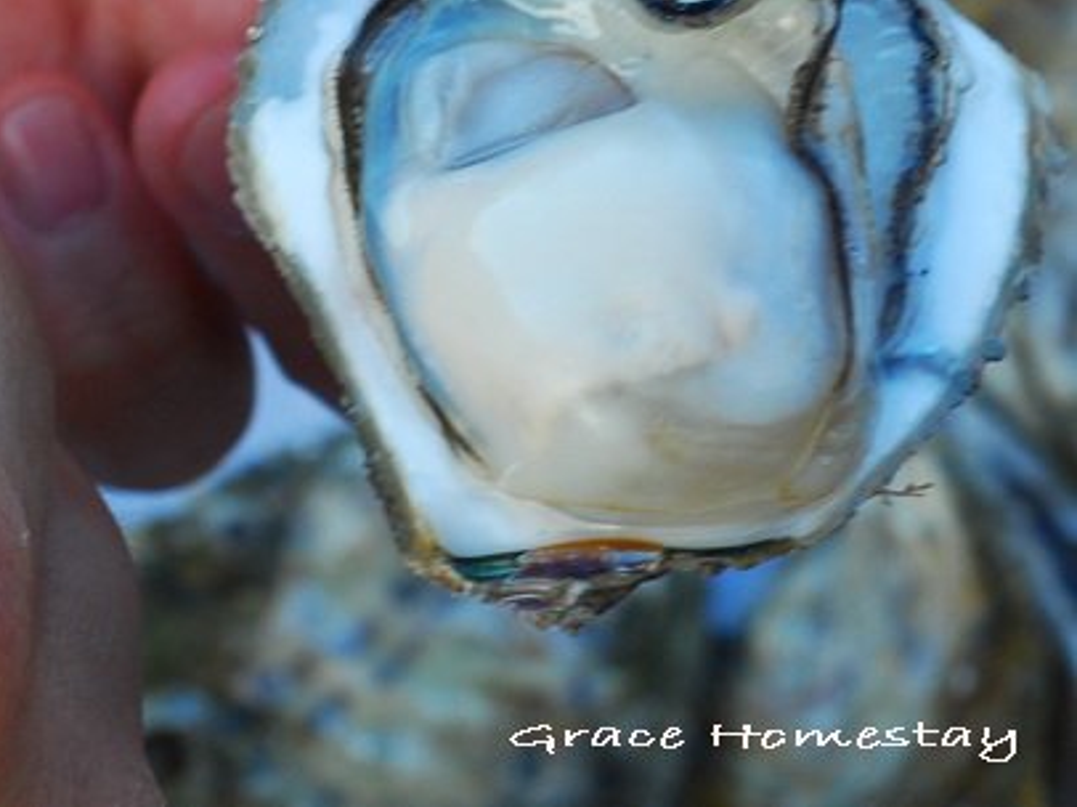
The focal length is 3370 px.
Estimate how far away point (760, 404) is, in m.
0.251
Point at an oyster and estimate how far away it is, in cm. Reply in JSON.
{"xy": [630, 211], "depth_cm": 25.6}
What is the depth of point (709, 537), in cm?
25.9
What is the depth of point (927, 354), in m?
0.265
